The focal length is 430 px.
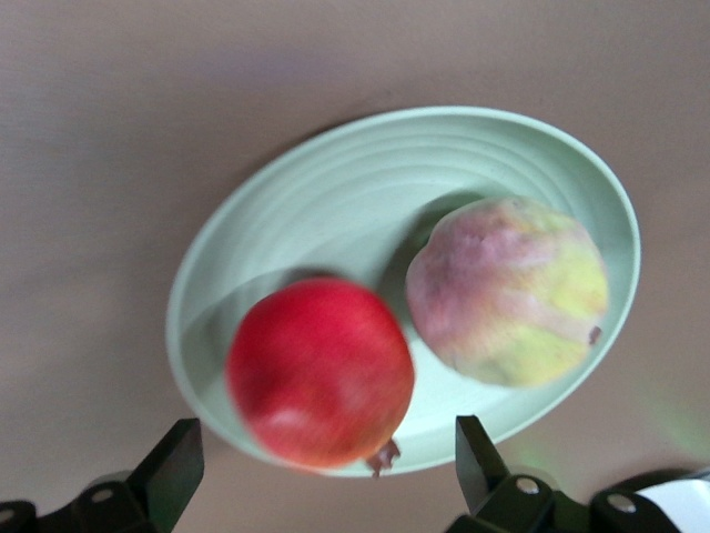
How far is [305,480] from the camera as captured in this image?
30.9cm

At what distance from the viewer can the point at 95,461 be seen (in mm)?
262

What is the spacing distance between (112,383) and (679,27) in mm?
310

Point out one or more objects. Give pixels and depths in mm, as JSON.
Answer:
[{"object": "yellow-pink peach", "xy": [508, 291], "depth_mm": 147}, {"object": "red pomegranate", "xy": [320, 372], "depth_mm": 149}, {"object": "pale green plate", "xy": [333, 211], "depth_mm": 185}]

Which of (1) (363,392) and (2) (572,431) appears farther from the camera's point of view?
(2) (572,431)

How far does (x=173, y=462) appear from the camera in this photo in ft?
0.411

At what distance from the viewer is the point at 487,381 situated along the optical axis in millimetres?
158

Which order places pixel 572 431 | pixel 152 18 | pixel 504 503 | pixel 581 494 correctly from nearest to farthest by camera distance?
1. pixel 504 503
2. pixel 152 18
3. pixel 572 431
4. pixel 581 494

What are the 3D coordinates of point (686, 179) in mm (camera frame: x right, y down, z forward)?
(165, -45, 213)

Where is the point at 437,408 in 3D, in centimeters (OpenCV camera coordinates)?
(5.0, 8.7, 26.5)

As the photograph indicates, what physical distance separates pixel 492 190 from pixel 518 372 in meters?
0.080

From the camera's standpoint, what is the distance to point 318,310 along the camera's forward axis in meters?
0.157

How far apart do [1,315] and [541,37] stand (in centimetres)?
26.2

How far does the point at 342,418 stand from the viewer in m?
0.151

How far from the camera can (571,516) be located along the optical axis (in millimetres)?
100

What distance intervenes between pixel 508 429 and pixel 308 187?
198mm

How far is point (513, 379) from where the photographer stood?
15.6cm

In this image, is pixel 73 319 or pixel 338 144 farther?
pixel 73 319
